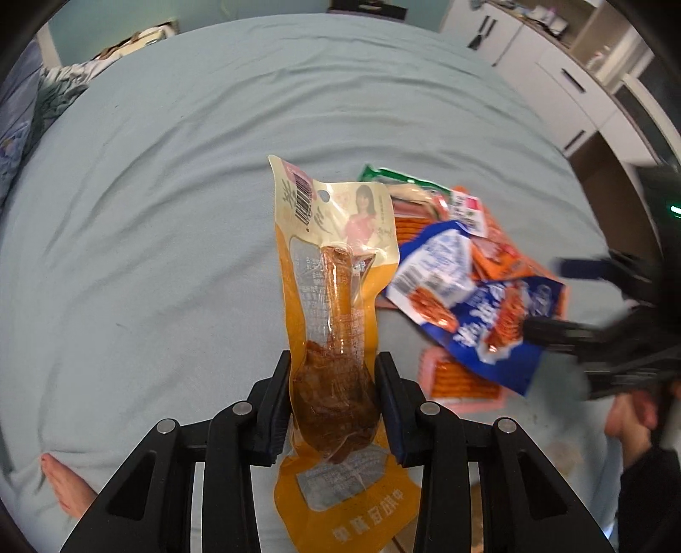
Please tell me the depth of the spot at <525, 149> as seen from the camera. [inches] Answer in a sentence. The distance between the lens and the spot at <525, 149> is 15 inches.
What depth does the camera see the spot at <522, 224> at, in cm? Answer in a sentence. The camera is separated from the spot at <522, 224> by 31 centimetres.
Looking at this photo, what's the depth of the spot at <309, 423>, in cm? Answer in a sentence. The z-distance from the camera to the spot at <309, 423> is 10 centimetres.
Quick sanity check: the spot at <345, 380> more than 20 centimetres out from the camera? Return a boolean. false
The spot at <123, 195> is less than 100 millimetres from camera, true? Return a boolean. false
